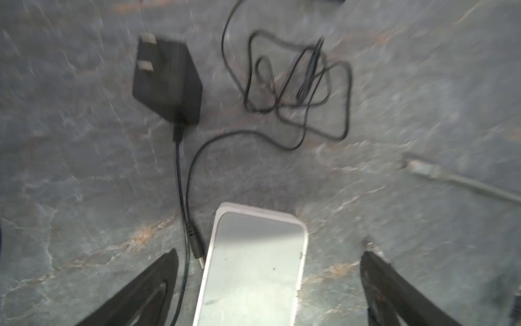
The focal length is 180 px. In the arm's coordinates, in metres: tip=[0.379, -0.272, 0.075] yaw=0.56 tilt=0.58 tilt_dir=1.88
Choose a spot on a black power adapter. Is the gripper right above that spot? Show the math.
Black power adapter: at (166, 81)
Going straight down, the gripper lands at: (253, 242)
Offset right in the image ~ -0.053 m
Offset up in the image ~ 0.091 m
Image right, in the arm's axes = (cos(yaw), sin(yaw)) = (cos(0.56), sin(0.56)) = (0.847, 0.531)
Image up, in the arm's axes = (-sin(yaw), cos(yaw)) = (-0.531, 0.847)
Move = offset right * image right + offset up * image up = -0.053 * (0.847, 0.531) + 0.091 * (-0.531, 0.847) = (-0.093, 0.049) m
Target = tip + move = (0.379, -0.272) + (-0.093, 0.049) = (0.286, -0.223) m
Length of the move = sqrt((-0.093)**2 + 0.049**2) = 0.105 m
Lined up (within 0.02 m)? 0.105 >= 0.02, so no
